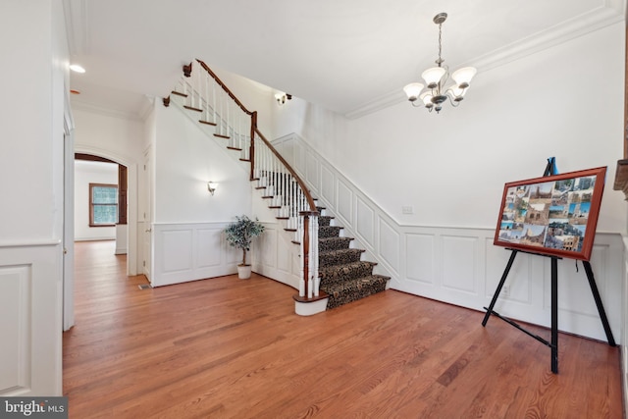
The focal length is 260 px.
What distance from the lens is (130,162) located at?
492 centimetres

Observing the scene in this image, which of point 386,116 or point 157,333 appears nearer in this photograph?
point 157,333

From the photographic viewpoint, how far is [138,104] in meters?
4.53

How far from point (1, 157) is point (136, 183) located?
4008mm

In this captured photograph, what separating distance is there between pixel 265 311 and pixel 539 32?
413 centimetres

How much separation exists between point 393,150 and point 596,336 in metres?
2.95

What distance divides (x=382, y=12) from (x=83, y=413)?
359 centimetres

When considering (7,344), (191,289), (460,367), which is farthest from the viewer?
(191,289)

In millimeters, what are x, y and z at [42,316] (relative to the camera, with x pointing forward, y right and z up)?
(1485, -1560, -615)

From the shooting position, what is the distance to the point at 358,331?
265 centimetres

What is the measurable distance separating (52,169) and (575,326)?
4425 mm

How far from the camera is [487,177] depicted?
3.04 meters

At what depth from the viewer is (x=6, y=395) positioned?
4.59 feet

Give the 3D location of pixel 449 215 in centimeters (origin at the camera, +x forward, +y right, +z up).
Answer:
(338, 178, -8)

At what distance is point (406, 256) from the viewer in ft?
12.6

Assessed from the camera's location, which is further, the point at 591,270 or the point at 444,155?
the point at 444,155

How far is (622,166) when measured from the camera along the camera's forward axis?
1100mm

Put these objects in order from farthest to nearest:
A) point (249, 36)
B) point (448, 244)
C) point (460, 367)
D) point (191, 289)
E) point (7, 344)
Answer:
point (191, 289)
point (448, 244)
point (249, 36)
point (460, 367)
point (7, 344)

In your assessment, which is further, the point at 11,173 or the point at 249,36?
the point at 249,36

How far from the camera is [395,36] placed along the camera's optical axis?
8.35 feet

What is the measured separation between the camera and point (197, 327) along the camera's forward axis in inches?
107

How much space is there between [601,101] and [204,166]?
17.1 ft

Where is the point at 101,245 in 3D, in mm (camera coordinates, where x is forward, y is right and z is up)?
(9344, -7682, -1313)
